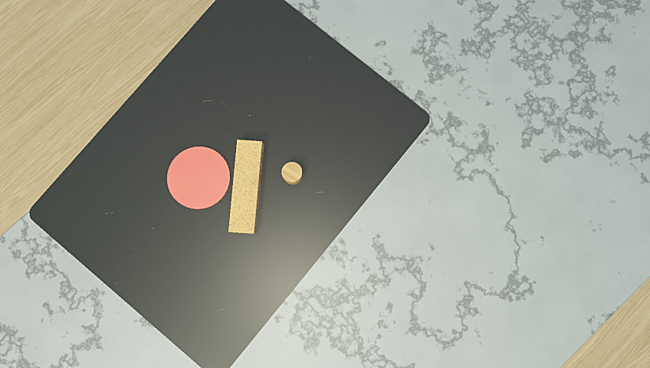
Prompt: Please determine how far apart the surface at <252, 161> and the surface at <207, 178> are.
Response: approximately 7.1 centimeters

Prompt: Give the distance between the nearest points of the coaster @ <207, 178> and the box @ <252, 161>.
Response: approximately 0.9 centimeters

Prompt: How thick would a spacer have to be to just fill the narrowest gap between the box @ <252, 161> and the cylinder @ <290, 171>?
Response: approximately 3.0 centimeters

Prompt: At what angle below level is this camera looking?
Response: approximately 83 deg

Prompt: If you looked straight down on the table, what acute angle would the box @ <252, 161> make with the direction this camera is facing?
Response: approximately 6 deg

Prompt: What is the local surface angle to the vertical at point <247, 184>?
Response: approximately 90 deg

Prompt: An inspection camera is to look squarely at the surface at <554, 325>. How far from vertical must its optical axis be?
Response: approximately 0 deg

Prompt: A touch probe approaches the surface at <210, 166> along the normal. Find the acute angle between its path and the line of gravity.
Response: approximately 0 deg

